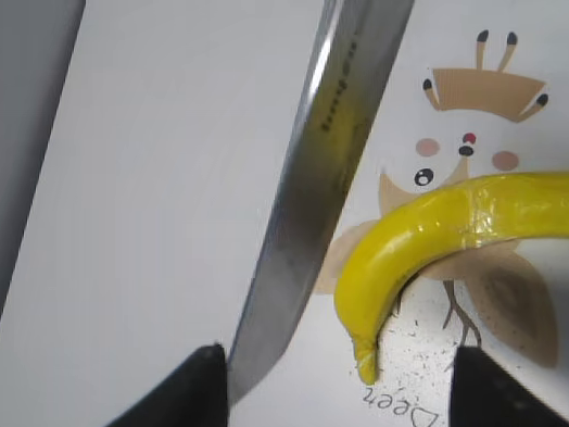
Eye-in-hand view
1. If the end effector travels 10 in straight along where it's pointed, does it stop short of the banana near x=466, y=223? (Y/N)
N
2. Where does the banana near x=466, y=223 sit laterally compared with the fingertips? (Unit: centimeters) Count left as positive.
-6.6
